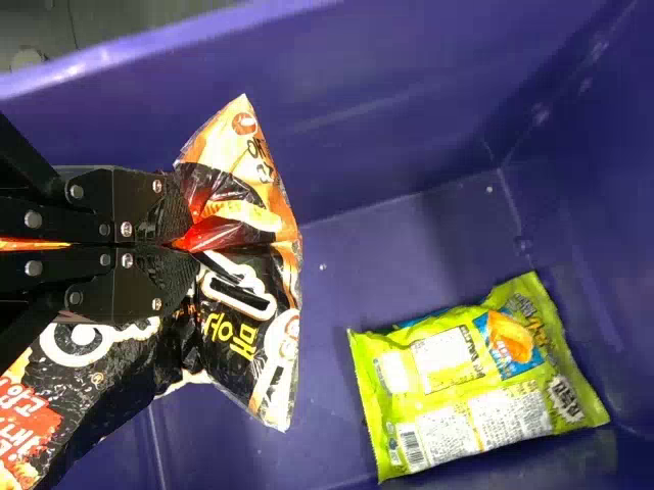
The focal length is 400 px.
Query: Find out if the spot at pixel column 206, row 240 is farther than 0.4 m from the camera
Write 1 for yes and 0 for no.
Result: 0
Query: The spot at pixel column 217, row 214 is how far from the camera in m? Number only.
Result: 0.165
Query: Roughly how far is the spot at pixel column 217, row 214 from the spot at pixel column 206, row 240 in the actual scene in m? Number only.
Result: 0.011
